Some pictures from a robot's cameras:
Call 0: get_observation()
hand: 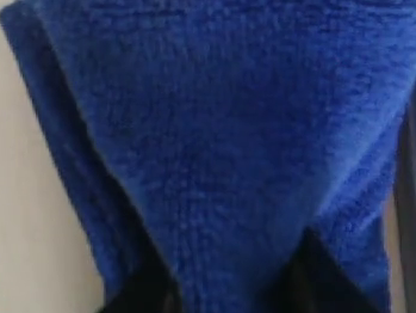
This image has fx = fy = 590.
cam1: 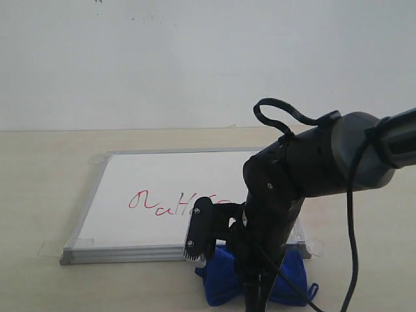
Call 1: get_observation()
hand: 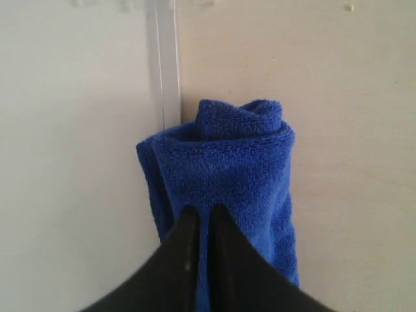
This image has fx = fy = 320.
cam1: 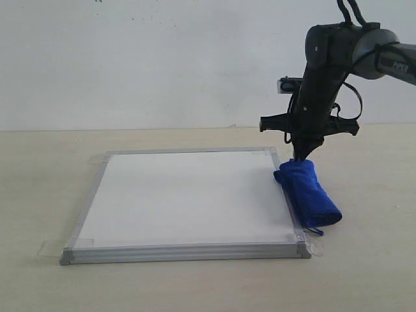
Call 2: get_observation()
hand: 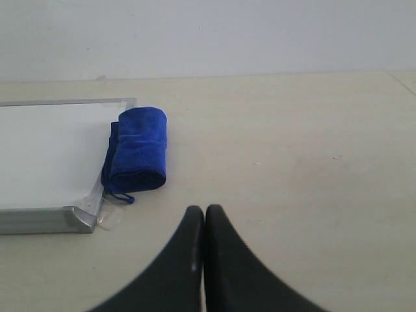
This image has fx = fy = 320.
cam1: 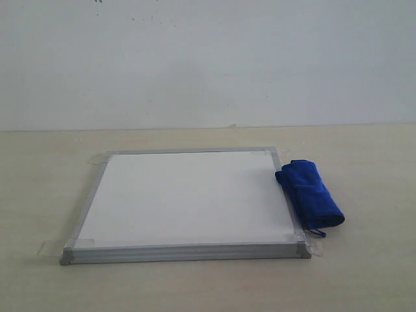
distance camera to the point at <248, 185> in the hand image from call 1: 0.14 metres.
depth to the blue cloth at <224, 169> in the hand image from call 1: 0.13 metres.
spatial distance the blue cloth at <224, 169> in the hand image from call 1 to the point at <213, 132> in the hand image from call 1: 0.02 metres.
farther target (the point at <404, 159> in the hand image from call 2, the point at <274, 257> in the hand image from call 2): The point at <404, 159> in the hand image from call 2.
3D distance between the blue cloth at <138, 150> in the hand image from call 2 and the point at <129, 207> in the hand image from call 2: 0.07 metres.
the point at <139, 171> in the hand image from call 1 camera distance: 0.19 metres.
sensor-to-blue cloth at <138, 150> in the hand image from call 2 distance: 0.40 metres.
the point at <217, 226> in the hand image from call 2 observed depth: 0.10 metres.
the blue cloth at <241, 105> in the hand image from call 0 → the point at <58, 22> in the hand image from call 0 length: 0.03 metres.
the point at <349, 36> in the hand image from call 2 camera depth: 0.62 metres.
